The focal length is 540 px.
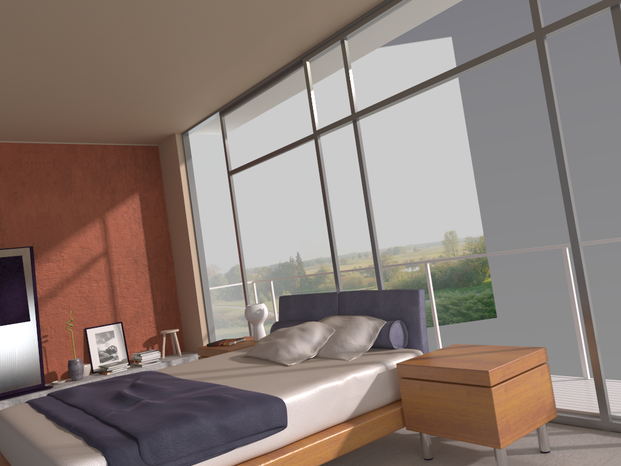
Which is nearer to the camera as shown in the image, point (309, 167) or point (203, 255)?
point (203, 255)

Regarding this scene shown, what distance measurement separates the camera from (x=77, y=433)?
2546 mm

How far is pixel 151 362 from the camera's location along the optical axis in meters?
6.56

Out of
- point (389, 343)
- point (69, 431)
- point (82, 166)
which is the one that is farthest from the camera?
point (82, 166)

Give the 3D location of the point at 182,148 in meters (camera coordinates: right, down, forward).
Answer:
(-1.69, -1.12, 7.12)

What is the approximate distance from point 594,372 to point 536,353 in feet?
1.68

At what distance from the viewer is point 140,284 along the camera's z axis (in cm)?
712

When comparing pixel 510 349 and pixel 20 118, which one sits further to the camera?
pixel 20 118

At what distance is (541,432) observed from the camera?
2.96m

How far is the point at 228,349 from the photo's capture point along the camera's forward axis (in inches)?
189

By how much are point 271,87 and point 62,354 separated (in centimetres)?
400

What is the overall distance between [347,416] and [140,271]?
4841 millimetres

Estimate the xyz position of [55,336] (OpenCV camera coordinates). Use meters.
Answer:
(-3.04, 1.23, 6.41)

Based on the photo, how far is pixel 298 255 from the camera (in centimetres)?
2389

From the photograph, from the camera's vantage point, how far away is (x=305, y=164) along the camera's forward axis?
24.1m

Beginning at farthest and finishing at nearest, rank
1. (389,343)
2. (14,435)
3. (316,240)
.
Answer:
(316,240) → (389,343) → (14,435)

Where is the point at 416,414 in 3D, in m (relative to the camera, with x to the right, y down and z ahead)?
(0.61, 1.03, 3.06)

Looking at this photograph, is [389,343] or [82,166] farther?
[82,166]

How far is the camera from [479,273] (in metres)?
23.6

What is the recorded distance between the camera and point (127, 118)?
615cm

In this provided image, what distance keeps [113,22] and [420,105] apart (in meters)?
21.6

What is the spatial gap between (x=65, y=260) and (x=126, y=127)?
5.85 feet

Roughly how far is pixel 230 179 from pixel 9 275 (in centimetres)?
262
